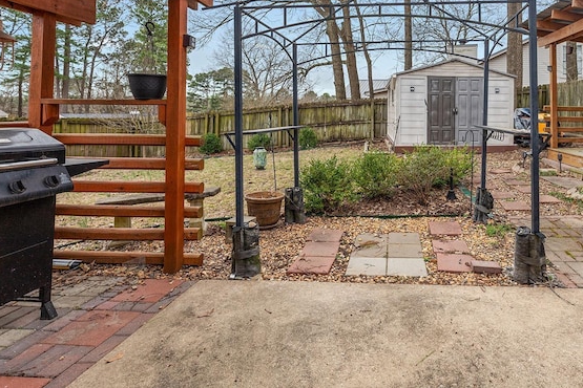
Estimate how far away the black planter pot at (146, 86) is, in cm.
267.8
